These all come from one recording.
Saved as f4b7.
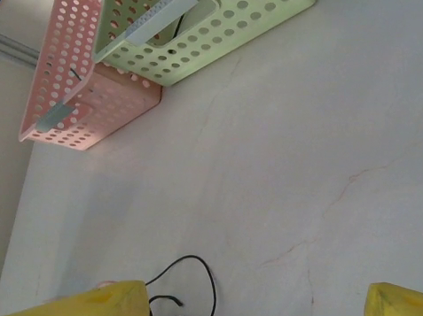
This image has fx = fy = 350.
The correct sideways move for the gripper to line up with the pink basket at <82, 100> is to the left.
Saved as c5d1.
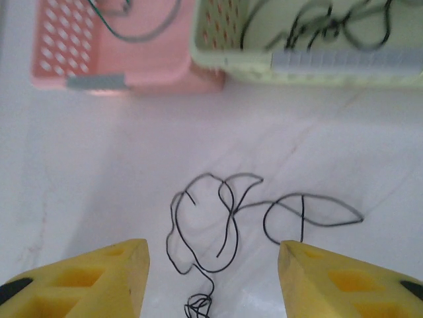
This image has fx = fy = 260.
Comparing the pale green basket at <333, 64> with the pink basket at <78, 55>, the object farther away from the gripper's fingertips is the pink basket.
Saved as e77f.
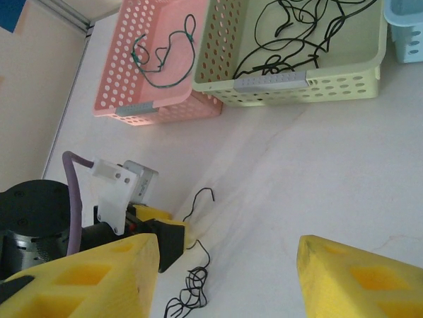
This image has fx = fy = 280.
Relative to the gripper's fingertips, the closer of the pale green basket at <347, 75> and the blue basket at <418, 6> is the pale green basket.
